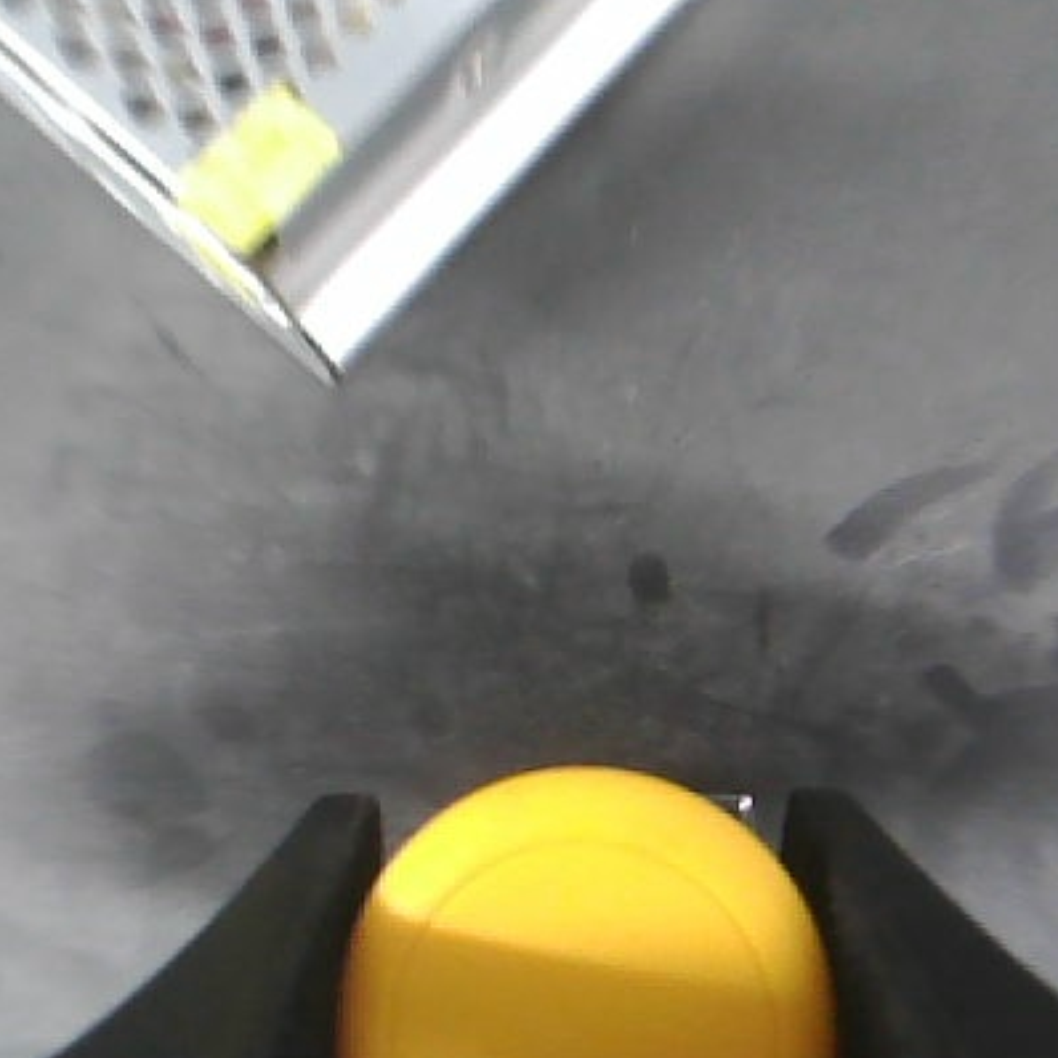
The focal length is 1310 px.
To grasp the yellow sticker, what opening width is needed?
0.5 in
Find which of the yellow sticker and the yellow push-button switch lies farther from the camera.
[1] the yellow push-button switch
[2] the yellow sticker
2
In three-dimensional space, how far apart are the yellow sticker and the yellow push-button switch?
[1] 0.7 in
[2] 1.2 in
[3] 4.1 in
[4] 2.2 in
3
How long is it, the yellow sticker?
0.7 in
